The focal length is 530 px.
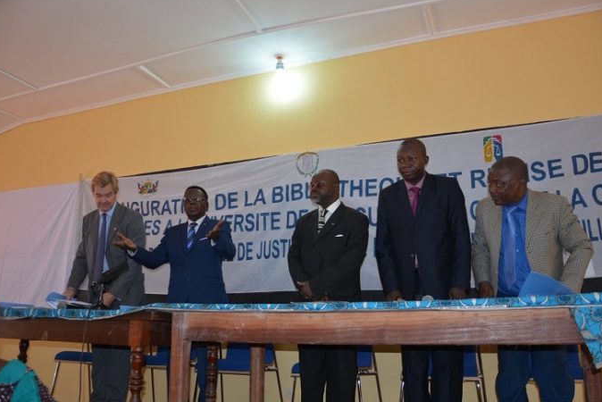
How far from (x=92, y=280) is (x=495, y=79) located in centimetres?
346

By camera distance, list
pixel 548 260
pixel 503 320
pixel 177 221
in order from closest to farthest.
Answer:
pixel 503 320
pixel 548 260
pixel 177 221

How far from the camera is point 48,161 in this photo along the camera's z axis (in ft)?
20.4

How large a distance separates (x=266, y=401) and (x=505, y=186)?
9.28 feet

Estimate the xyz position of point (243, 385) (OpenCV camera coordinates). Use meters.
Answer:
(-0.50, 1.60, 4.64)

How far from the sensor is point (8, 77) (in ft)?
17.4

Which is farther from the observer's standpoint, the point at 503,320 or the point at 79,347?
the point at 79,347

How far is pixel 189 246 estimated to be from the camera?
3.80 m

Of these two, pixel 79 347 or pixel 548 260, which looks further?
pixel 79 347

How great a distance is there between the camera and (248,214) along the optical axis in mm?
4793

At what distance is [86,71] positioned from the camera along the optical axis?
5201mm

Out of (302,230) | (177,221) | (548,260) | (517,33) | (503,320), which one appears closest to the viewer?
(503,320)

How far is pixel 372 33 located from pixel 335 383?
9.51 ft

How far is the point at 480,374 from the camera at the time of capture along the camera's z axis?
3.47 m

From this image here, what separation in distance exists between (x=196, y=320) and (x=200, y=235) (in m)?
1.61

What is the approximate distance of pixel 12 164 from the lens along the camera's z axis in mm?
6466

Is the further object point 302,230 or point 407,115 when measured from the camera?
point 407,115

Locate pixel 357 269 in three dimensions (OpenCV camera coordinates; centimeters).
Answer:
(35, 42, 332)

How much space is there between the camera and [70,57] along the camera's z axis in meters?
4.93

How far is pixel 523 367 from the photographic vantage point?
269 centimetres

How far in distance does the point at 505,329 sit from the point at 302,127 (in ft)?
11.2

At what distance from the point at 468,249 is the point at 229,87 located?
320cm

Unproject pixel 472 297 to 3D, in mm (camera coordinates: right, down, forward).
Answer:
(1258, 702, 3907)
